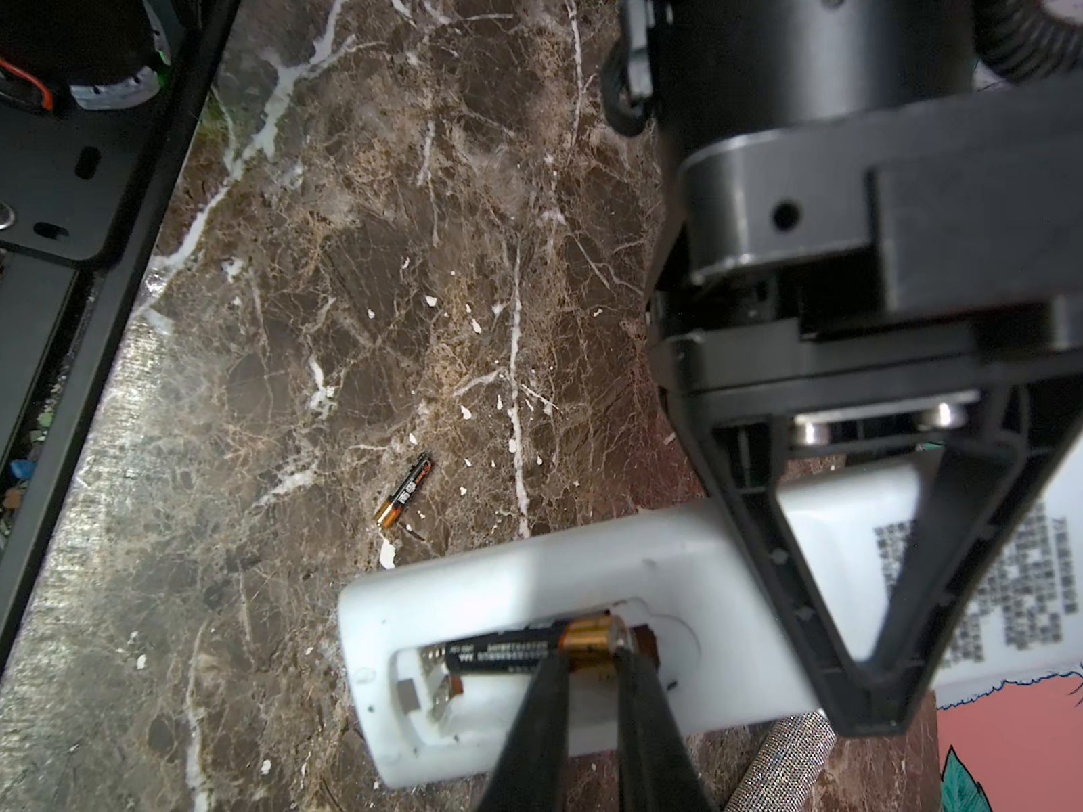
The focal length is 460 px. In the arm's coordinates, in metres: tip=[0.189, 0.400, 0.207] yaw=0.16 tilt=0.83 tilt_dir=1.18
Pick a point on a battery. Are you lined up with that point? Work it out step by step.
Battery: at (507, 646)
Where the gripper would land, going straight down: (584, 681)
Error right in the picture ≈ -0.010 m
Error up in the picture ≈ 0.005 m
Picture right, in the arm's axes = (cos(yaw), sin(yaw)) = (cos(0.16), sin(0.16)) = (0.987, 0.159)
Picture up, in the arm's axes = (-sin(yaw), cos(yaw)) = (-0.159, 0.987)
Move = error right * picture right + error up * picture up = -0.010 * (0.987, 0.159) + 0.005 * (-0.159, 0.987) = (-0.011, 0.003) m
Target = tip + move = (0.189, 0.400) + (-0.011, 0.003) = (0.178, 0.403) m
Distance to move = sqrt((-0.011)^2 + 0.003^2) = 0.011 m
Lined up (within 0.02 m)? 0.011 < 0.02, so yes
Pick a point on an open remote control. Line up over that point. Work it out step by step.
Open remote control: at (480, 582)
Where the gripper would land, going straight down: (584, 681)
Error right in the picture ≈ -0.017 m
Error up in the picture ≈ 0.018 m
Picture right, in the arm's axes = (cos(yaw), sin(yaw)) = (cos(0.16), sin(0.16)) = (0.987, 0.159)
Picture up, in the arm's axes = (-sin(yaw), cos(yaw)) = (-0.159, 0.987)
Move = error right * picture right + error up * picture up = -0.017 * (0.987, 0.159) + 0.018 * (-0.159, 0.987) = (-0.020, 0.015) m
Target = tip + move = (0.189, 0.400) + (-0.020, 0.015) = (0.169, 0.415) m
Distance to move = sqrt((-0.020)^2 + 0.015^2) = 0.025 m
Lined up to begin with (within 0.02 m)? 0.025 >= 0.02, so no
